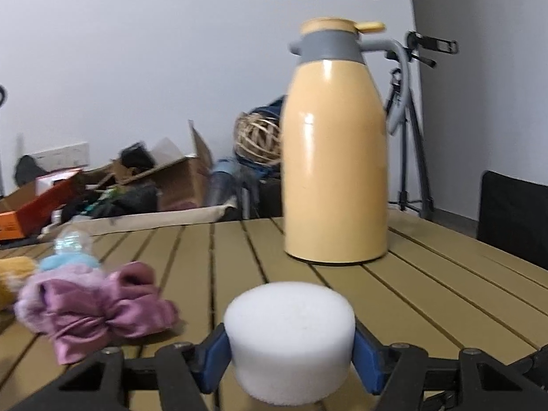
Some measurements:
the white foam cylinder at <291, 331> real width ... 1.9 inches
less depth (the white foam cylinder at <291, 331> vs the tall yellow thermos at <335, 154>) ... the white foam cylinder
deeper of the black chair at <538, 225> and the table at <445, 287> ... the black chair
